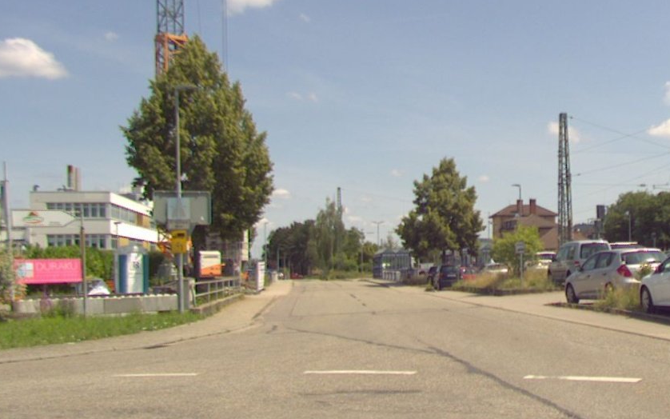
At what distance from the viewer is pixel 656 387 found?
8.36 meters

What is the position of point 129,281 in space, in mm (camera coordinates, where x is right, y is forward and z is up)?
(-8347, 35262, -2972)

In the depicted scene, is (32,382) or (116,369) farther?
(116,369)

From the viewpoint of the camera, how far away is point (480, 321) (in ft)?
64.9

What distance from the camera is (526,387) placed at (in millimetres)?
8974

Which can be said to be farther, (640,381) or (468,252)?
(468,252)

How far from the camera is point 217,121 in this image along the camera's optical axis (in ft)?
118

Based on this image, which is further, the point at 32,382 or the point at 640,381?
the point at 32,382

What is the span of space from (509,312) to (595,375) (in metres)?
13.0

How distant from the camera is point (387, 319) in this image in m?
22.3

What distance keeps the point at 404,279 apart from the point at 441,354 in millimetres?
51553

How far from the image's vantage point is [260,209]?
1446 inches

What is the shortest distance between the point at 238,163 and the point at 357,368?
2604 centimetres

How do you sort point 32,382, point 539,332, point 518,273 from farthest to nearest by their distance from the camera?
point 518,273 > point 539,332 > point 32,382

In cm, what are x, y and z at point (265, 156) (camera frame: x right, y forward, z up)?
(-306, 3848, 238)

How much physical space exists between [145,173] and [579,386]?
2895 centimetres

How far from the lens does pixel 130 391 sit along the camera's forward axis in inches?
400

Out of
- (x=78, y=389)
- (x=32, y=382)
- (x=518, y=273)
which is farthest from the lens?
(x=518, y=273)

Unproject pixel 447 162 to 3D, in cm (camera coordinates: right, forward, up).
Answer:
(892, 6236, 360)

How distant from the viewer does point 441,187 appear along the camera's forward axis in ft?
201

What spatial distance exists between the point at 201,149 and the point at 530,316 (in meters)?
19.3

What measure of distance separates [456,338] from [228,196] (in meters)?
22.1

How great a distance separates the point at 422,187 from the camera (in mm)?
62231
